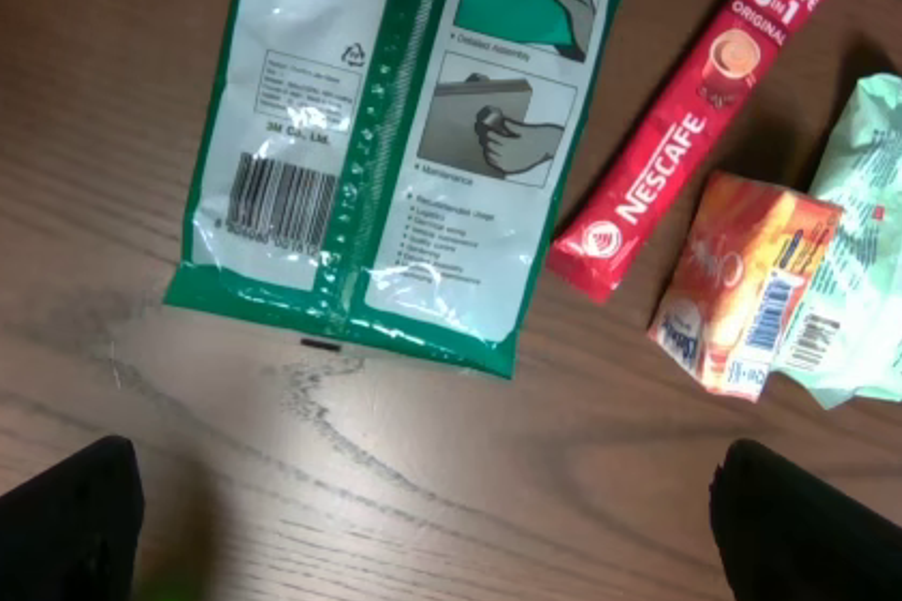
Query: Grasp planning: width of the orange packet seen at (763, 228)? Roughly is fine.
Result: Just about 2 in.
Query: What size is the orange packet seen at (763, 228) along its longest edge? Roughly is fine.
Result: 3 in.
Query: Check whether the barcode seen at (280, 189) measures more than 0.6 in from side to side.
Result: Yes
